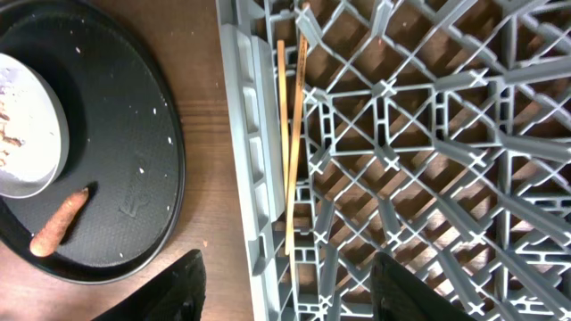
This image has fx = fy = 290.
Q1. Does the right side of the frame lie nearer to the round black tray at (95, 65) than the left side does?
A1. no

Q2. Which side edge of the image, right or left, would the round black tray at (95, 65) reach if pushed sideways along the longest route out?
A2. right

Q3. If the image were mistakenly rotated 180 degrees, which side of centre would the bowl at (37, 126) land on, right or left?
A3. right

